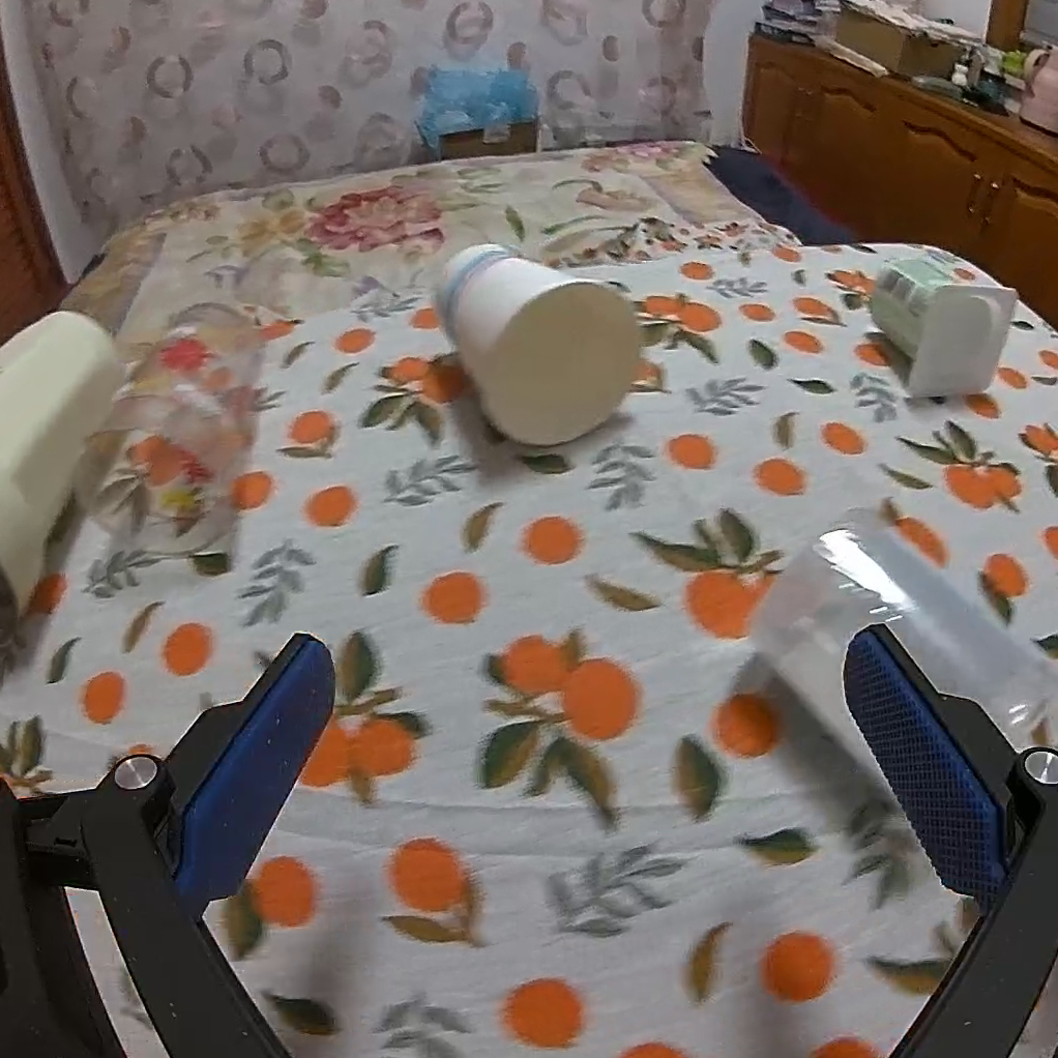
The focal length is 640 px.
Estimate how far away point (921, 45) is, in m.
1.298
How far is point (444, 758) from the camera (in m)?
0.169
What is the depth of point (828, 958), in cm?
12.4
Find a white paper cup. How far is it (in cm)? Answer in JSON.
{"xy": [549, 348], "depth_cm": 23.4}
